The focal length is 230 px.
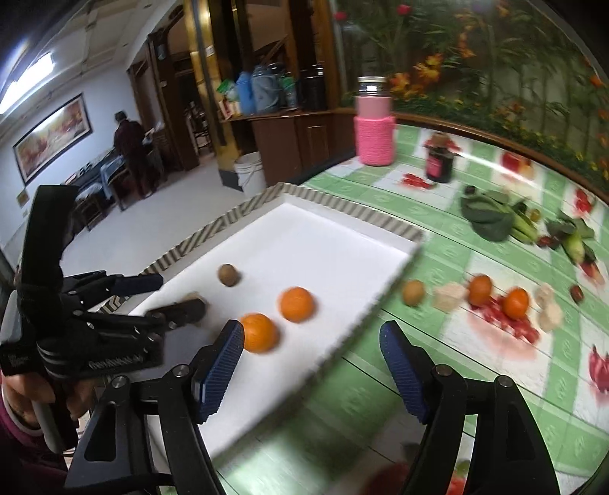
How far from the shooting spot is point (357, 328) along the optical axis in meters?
0.163

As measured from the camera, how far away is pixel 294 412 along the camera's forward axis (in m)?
0.147

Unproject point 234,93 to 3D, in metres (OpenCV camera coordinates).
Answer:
(-0.584, -1.283, 1.380)

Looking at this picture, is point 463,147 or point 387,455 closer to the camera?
point 387,455

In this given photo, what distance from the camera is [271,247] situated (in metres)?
0.283

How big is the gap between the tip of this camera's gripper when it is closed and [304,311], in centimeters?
6.3

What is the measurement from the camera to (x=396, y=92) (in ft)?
3.090

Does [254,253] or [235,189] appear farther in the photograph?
[235,189]

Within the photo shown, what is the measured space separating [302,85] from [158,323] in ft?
4.938

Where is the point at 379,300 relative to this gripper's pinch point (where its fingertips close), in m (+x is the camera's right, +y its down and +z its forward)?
(0.052, -0.006, 0.046)

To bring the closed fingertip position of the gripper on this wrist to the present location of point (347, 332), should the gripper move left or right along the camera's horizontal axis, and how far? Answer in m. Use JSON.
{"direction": "right", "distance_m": 0.024}

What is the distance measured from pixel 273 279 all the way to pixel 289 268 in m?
0.022

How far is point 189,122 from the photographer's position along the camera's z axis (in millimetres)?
3267

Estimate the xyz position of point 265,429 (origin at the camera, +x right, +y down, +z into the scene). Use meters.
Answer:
(-0.032, 0.119, 0.133)

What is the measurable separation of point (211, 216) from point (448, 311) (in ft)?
6.614

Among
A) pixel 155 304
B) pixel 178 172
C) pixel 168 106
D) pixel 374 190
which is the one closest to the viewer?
pixel 155 304

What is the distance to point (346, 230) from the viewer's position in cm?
28.9

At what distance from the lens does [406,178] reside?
38.7 centimetres

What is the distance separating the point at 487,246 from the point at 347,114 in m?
1.253

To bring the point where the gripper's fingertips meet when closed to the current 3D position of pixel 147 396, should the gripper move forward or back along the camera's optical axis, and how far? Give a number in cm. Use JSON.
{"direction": "back", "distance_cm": 7.0}

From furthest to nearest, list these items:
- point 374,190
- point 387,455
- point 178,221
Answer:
point 178,221
point 374,190
point 387,455

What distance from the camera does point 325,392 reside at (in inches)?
6.14

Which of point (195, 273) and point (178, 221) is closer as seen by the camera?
point (195, 273)

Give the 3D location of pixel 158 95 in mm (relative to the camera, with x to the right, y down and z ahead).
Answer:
(-2246, -2456, 2219)

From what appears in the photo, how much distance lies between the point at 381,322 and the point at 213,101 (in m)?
2.230

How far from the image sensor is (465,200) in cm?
30.8

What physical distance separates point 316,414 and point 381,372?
5.9 centimetres
